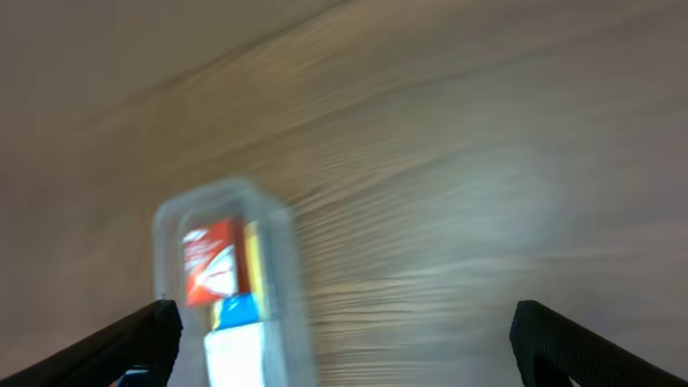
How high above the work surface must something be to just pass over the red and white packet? 2.7 inches
